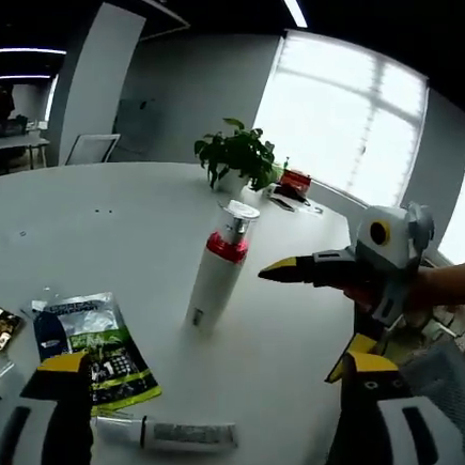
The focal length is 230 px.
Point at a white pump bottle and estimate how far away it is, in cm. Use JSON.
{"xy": [217, 272], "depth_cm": 22.9}
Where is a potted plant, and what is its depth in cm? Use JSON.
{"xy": [236, 156], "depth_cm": 86.3}
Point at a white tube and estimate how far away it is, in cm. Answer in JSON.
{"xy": [165, 432], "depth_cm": 13.7}
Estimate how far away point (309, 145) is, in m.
2.041
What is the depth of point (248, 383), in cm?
23.0
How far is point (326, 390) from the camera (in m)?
0.233
